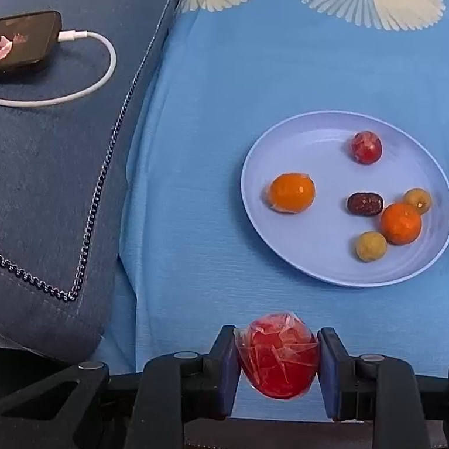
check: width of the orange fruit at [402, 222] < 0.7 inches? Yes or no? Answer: No
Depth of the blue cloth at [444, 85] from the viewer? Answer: 20.1 inches
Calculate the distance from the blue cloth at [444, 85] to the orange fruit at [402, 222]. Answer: 10.2 inches
